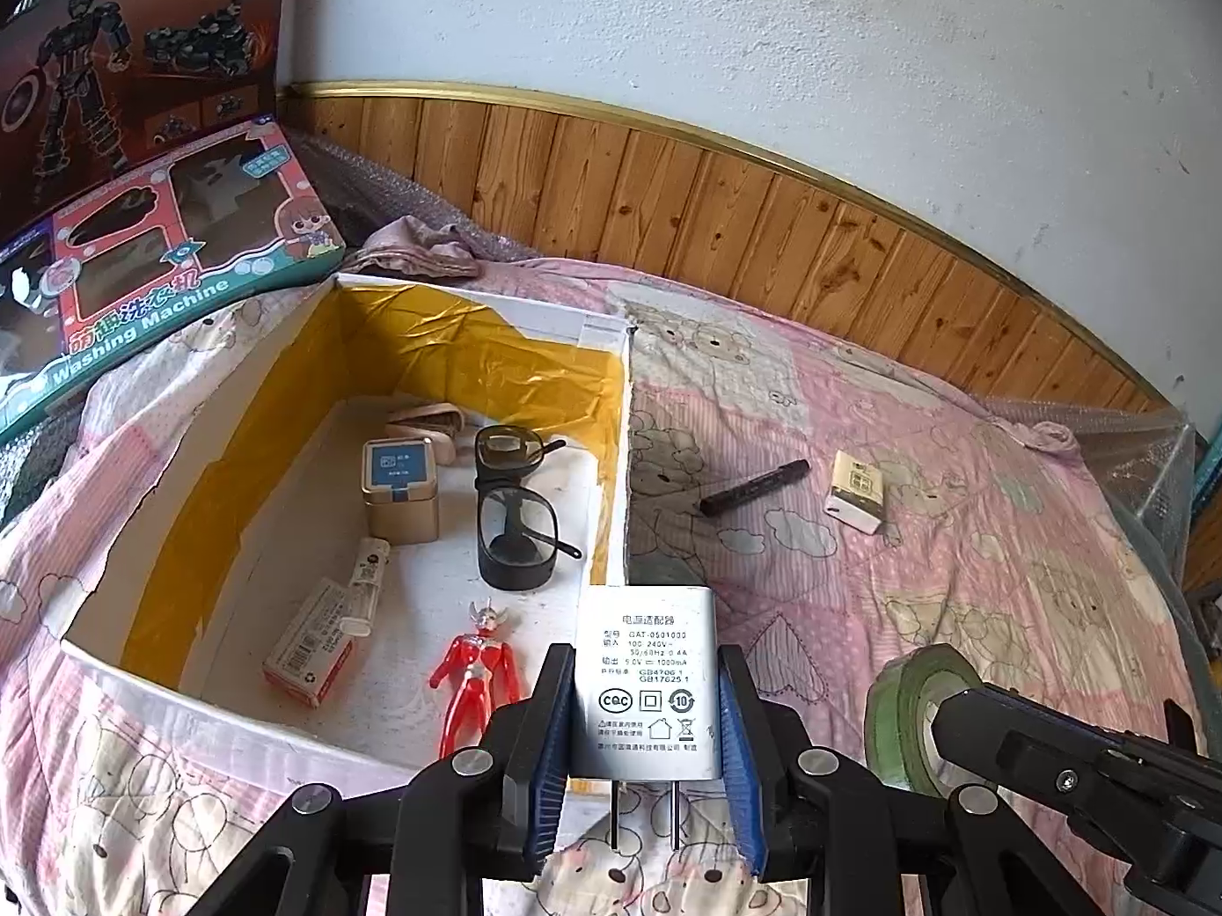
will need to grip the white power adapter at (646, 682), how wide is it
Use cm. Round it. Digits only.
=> 3
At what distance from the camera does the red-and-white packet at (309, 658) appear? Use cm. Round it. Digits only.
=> 24
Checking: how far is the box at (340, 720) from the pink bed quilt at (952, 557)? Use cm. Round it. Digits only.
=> 52
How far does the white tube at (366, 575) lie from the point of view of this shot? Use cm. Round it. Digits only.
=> 28
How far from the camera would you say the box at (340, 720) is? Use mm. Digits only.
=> 242
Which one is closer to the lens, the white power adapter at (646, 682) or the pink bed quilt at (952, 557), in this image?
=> white power adapter
